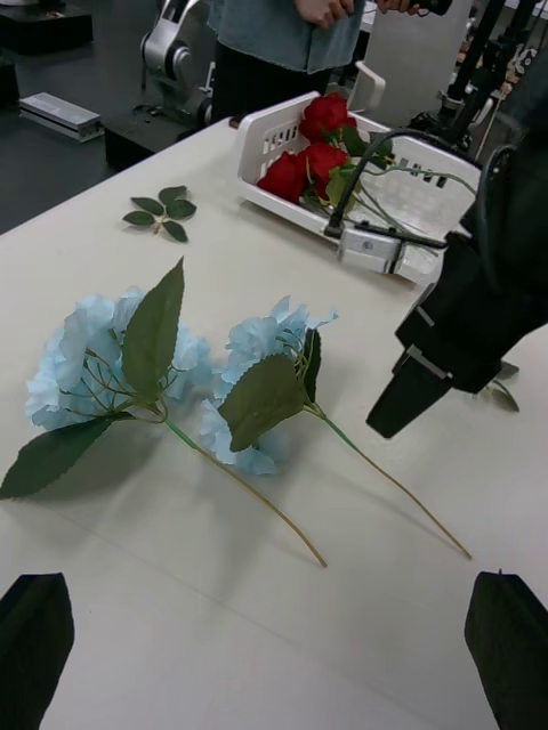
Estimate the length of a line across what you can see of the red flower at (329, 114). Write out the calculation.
Physical size: about 8.3 cm
Edges: (300, 127), (346, 107)
Apparent size = sqrt((346 - 300)^2 + (127 - 107)^2) = 50 px
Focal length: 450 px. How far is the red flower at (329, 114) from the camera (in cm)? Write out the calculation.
Depth = focal length * physical size / apparent size = 450 * 8.3 / 50 = 74.7 cm
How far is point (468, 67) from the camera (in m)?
1.000
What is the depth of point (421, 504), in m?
0.415
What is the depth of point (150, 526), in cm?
35.1
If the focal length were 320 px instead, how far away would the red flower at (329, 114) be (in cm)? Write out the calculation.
Depth = focal length * physical size / apparent size = 320 * 8.3 / 50 = 53.1 cm
